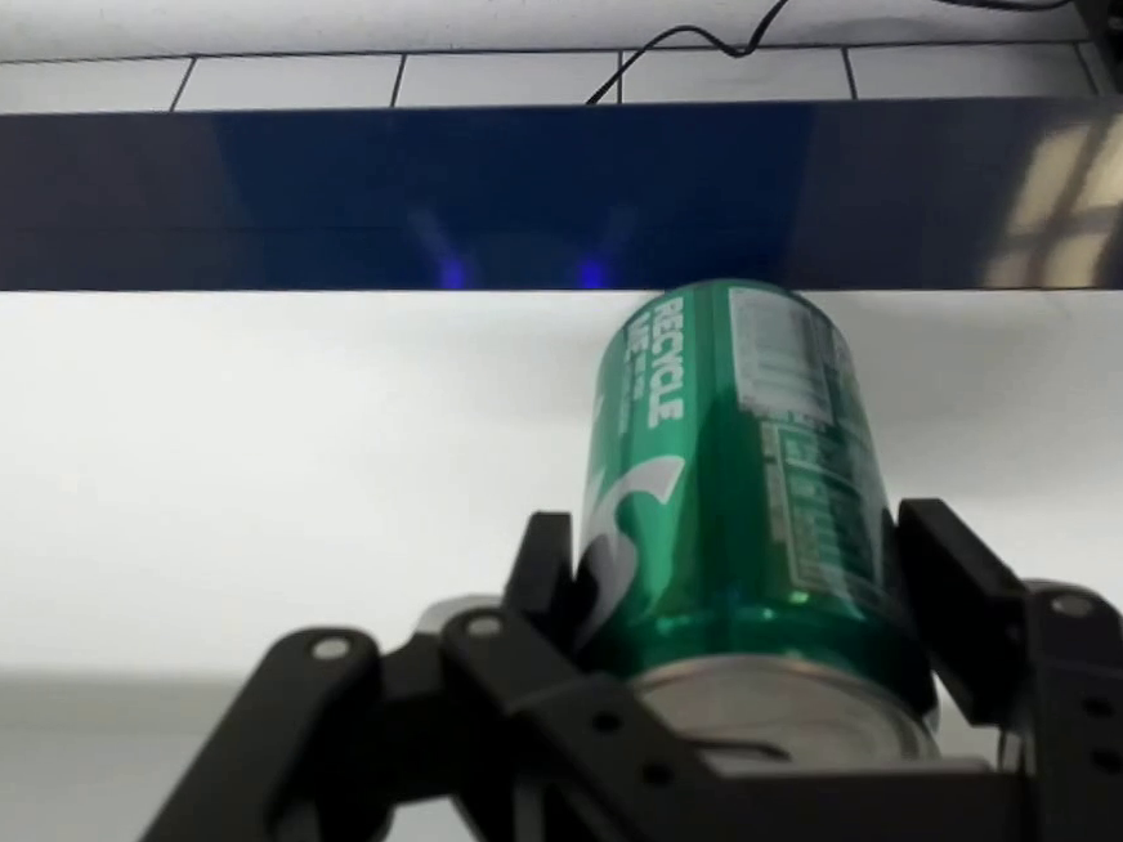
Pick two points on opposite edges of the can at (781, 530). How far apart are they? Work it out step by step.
Real size ~ 5.3 cm
Edge pixels: (588, 578), (888, 504)
Size in the image = sqrt((888 - 588)**2 + (578 - 504)**2) = 309 px
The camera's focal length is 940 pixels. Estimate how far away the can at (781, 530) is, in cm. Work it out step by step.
Depth = focal length * real size / size in the image = 940 * 5.3 / 309 = 16.1 cm
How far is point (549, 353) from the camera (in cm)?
23.7
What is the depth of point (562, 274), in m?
0.224
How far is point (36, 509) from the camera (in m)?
0.314
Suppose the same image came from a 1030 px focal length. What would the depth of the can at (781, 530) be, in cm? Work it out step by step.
Depth = focal length * real size / size in the image = 1030 * 5.3 / 309 = 17.7 cm
